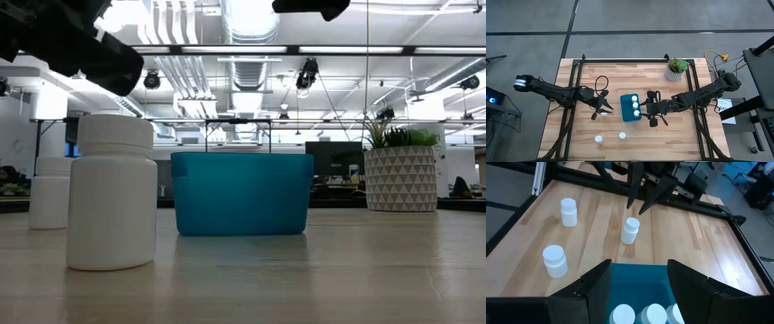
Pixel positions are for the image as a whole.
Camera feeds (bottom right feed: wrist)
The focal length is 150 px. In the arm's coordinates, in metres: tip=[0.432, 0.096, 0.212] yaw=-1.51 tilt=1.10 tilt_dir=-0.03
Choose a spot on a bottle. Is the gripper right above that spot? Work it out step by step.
Bottle: at (630, 229)
Where the gripper would land: (619, 318)
Gap right in the image ~ 0.020 m
Gap up in the image ~ 0.216 m
Image right, in the arm's axes = (cos(yaw), sin(yaw)) = (cos(-1.51), sin(-1.51)) = (0.061, -0.998)
Image up, in the arm's axes = (-sin(yaw), cos(yaw)) = (0.998, 0.061)
Move = gap right * image right + gap up * image up = 0.020 * (0.061, -0.998) + 0.216 * (0.998, 0.061) = (0.217, -0.007) m
Target = tip + move = (0.432, 0.096) + (0.217, -0.007) = (0.649, 0.089) m
Distance to move = sqrt(0.217**2 + (-0.007)**2) = 0.217 m
Lined up (within 0.02 m)? 0.217 >= 0.02, so no
